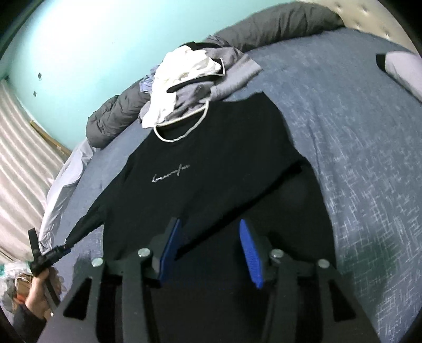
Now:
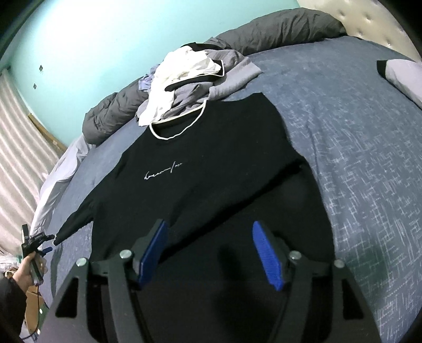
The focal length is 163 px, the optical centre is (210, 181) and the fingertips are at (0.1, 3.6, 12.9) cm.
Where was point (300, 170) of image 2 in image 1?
[302, 171]
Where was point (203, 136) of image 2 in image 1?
[207, 138]
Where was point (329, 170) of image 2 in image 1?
[329, 169]
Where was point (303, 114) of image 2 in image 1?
[304, 113]
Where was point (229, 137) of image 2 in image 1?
[233, 139]
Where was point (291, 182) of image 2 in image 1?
[293, 183]
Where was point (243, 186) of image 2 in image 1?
[246, 187]
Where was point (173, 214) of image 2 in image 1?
[182, 216]
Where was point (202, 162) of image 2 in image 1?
[207, 164]
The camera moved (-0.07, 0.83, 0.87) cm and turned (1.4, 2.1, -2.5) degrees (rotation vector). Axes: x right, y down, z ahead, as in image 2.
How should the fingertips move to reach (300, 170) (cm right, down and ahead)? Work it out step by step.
Same point in image 1: (302, 171)
Lens distortion: too large to triangulate
Depth ≈ 15.6 cm
Right of the camera ≈ 9.7 cm
Down from the camera ≈ -1.1 cm
Offset = (right, down, depth) - fingertips = (9.7, -1.1, 15.6) - (0.1, 3.6, 12.9) = (9.6, -4.7, 2.7) cm
Would the fingertips close on that exact spot? no
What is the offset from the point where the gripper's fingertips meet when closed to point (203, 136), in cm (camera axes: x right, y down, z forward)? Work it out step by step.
Same point in image 1: (207, 138)
Lens distortion: small
Without the rotation = (207, 138) rotated by (-1.4, -2.1, 2.5) degrees = (203, 142)
Shift in y = 142 - 136 = 6 px, too small to triangulate
Depth ≈ 27.9 cm
Right of the camera = (x - centre x) * depth / focal length = (203 - 210) * 27.9 / 163 = -1.2 cm
Down from the camera = (y - centre y) * depth / focal length = (136 - 181) * 27.9 / 163 = -7.7 cm
Offset = (right, down, depth) - fingertips = (-1.2, -7.7, 27.9) - (0.1, 3.6, 12.9) = (-1.3, -11.3, 15.0) cm
Would the fingertips close on that exact spot? no
